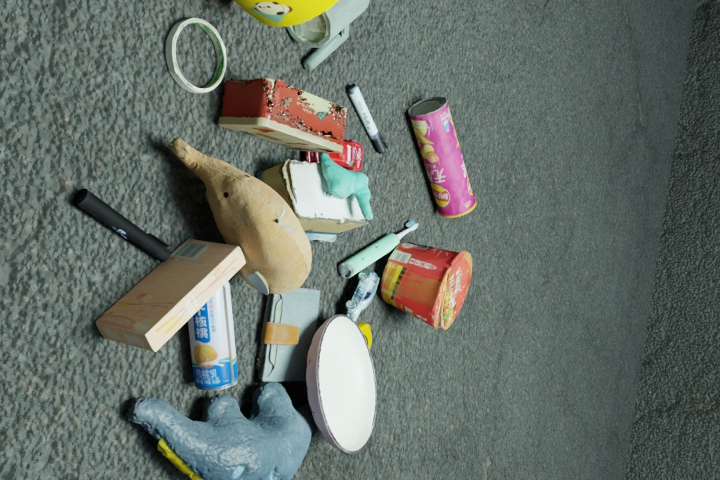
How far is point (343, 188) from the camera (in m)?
0.964
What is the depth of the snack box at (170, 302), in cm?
79.2
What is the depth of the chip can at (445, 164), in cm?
126.9
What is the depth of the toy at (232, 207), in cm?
83.3
